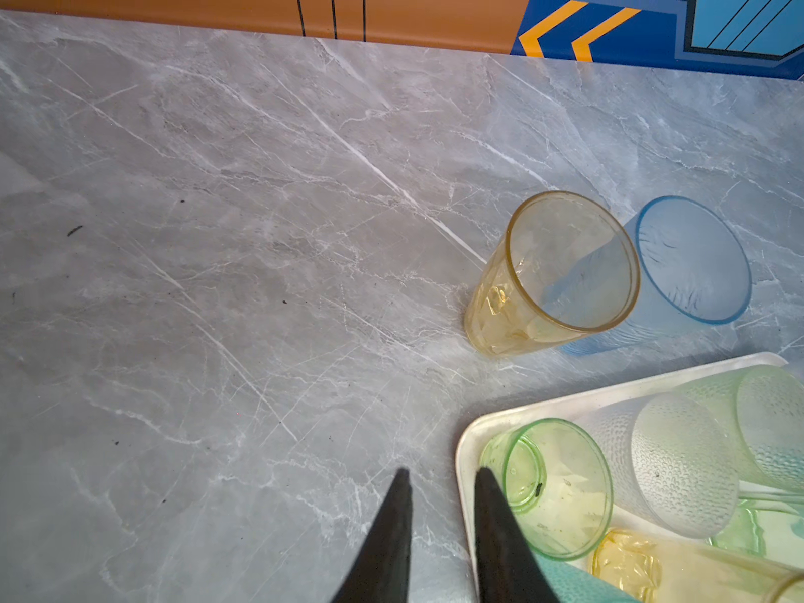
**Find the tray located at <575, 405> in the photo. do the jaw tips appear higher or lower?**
lower

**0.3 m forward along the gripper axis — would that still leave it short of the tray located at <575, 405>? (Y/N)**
N

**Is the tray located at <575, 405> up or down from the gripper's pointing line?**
down

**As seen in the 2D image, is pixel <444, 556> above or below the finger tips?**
below

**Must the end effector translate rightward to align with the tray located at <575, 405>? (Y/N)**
Y

